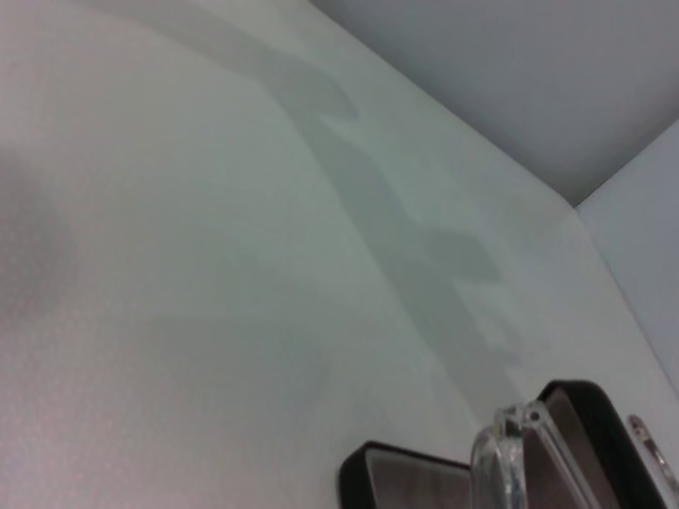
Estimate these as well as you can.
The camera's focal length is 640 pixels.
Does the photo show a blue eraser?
no

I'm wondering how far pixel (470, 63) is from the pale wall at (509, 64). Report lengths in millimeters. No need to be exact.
about 38 millimeters

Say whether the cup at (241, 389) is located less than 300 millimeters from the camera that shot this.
I can't find the cup in this picture.

